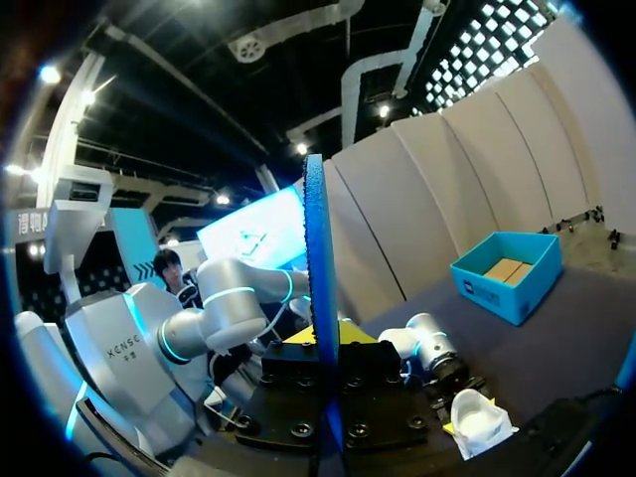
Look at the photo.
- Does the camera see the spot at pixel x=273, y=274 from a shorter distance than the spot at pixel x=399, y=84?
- Yep
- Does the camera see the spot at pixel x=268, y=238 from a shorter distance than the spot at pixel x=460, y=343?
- Nope
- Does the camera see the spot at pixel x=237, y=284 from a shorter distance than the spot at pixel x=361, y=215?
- Yep
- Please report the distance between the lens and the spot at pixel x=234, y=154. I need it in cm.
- 410 centimeters
